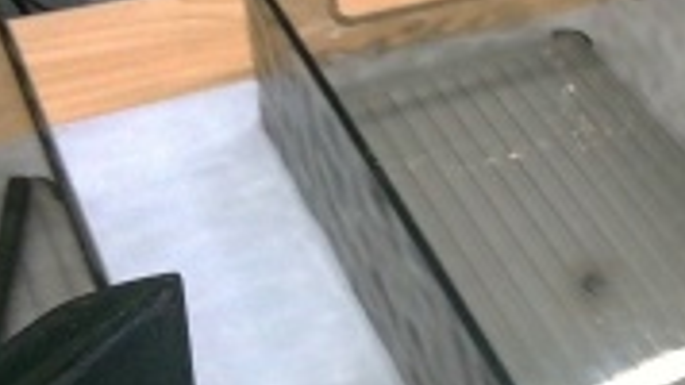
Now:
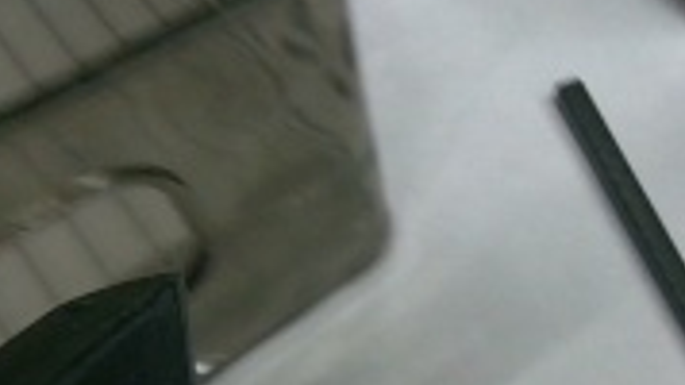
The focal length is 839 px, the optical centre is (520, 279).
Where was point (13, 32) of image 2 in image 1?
out of view
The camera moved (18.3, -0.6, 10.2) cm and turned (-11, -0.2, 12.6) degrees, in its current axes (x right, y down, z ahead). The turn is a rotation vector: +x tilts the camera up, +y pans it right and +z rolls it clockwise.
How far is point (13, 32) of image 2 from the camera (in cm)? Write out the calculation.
In image 1: out of view, so can't triangulate
Depth by eye ≈ 19.0 cm
